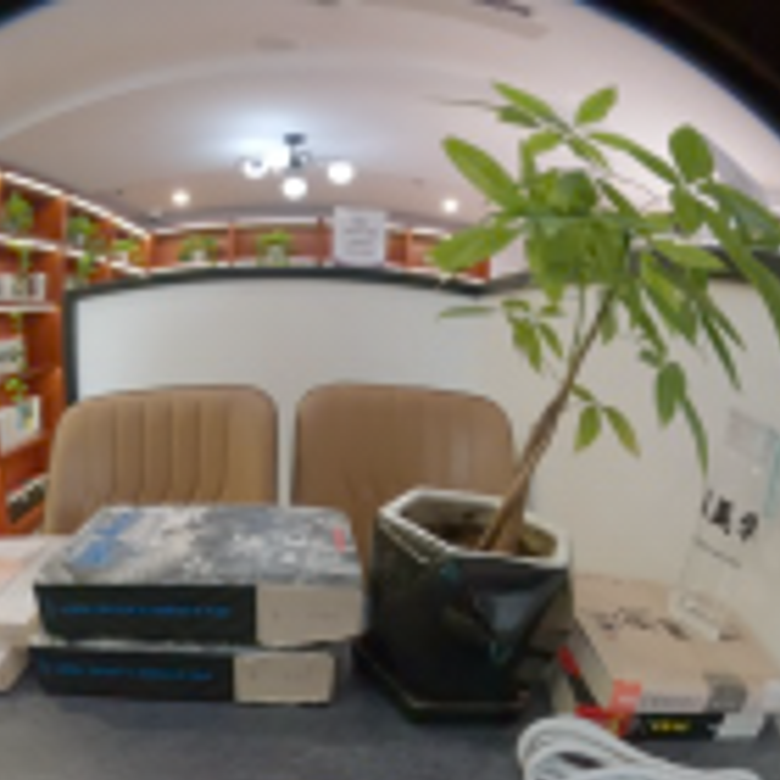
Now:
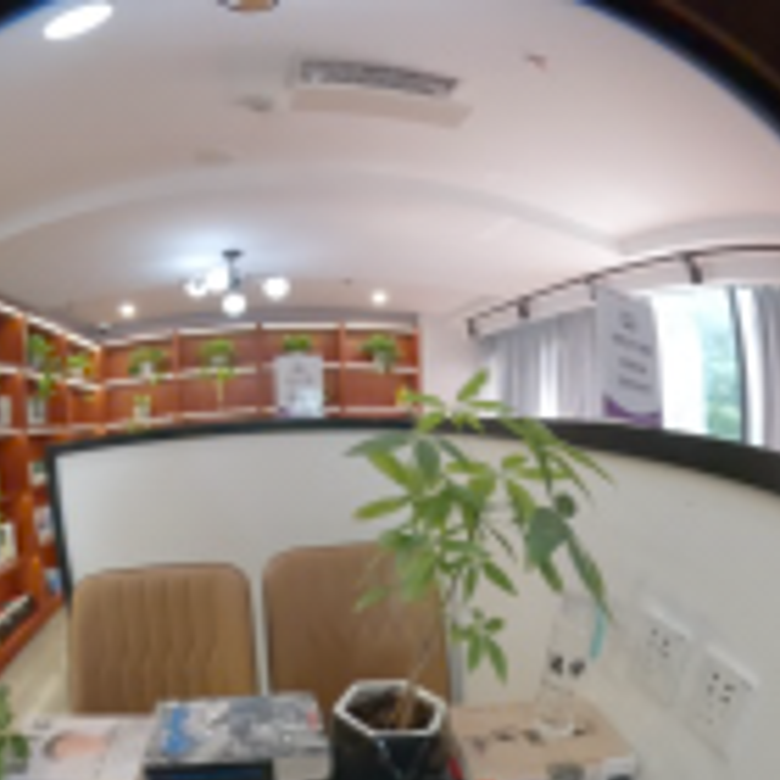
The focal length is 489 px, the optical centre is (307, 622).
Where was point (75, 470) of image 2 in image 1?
[94, 315]
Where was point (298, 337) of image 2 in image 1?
hidden
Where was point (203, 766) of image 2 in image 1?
[128, 589]
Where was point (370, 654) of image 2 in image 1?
hidden
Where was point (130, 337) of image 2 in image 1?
[183, 225]
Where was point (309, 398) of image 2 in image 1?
[368, 253]
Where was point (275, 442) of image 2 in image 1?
[327, 290]
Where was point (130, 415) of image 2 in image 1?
hidden
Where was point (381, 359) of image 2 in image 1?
hidden
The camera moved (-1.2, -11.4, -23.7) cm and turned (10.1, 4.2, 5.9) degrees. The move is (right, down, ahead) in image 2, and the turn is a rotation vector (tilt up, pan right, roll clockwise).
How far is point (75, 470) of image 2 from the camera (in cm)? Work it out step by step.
In image 1: (94, 315)
Lens distortion: too large to triangulate
Depth by eye ≈ 139.8 cm
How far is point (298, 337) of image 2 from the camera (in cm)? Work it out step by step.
In image 1: hidden, so can't triangulate
Depth by eye ≈ 408.4 cm
